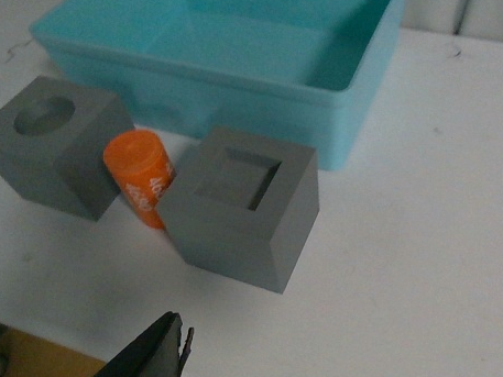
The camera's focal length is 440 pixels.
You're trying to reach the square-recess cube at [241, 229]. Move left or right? Relative to the gripper, the square-recess cube at [241, 229] is on the left.
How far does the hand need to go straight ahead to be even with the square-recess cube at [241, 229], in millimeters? Looking down the gripper's axis, the fingertips are behind the square-recess cube at [241, 229] by 173 millimeters.
